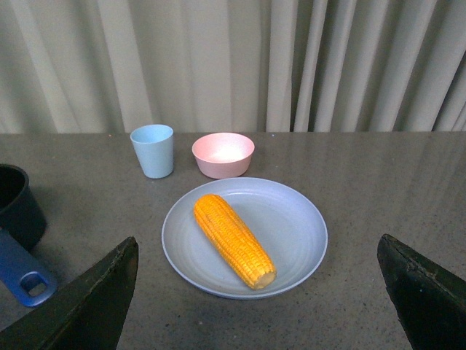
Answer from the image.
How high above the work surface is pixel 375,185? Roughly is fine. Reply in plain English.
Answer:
It's 0 cm up.
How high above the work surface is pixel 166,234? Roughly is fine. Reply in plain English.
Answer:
Its height is 3 cm.
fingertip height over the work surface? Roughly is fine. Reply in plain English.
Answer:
The drop is 23 cm.
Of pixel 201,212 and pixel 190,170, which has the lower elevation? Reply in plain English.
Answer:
Pixel 190,170 is lower.
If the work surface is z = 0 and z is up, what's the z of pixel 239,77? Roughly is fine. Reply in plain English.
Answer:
It's 14 cm up.
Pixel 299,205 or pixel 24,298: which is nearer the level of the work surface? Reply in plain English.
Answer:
Pixel 299,205 is lower.
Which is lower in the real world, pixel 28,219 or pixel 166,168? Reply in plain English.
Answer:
It's pixel 166,168.
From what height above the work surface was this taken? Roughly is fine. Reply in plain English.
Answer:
It's 30 cm up.
